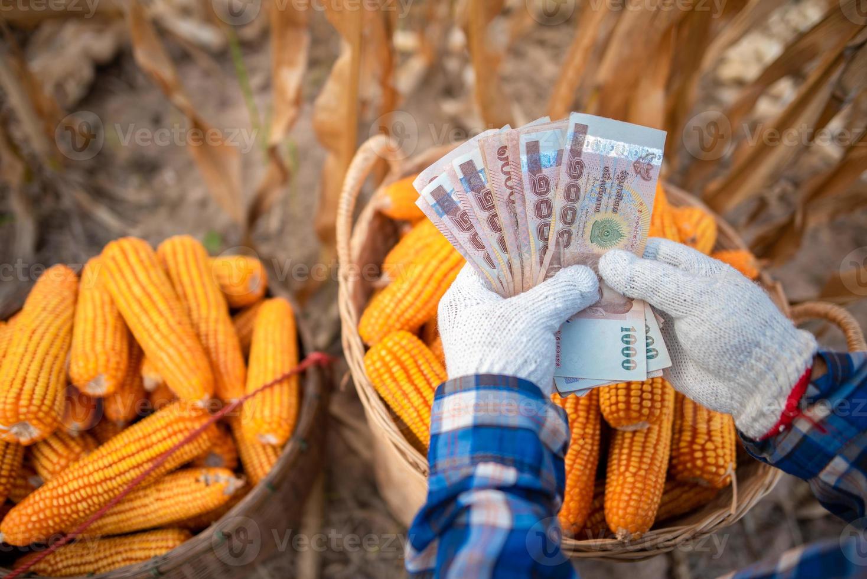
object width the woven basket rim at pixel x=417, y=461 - 39.5 centimetres
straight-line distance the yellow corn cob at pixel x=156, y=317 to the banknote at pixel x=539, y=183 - 35.2 centimetres
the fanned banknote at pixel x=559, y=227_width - 19.4 centimetres
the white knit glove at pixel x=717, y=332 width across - 8.1 centimetres
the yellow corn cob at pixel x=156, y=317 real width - 5.0 centimetres
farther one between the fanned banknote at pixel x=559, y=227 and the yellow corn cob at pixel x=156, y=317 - the yellow corn cob
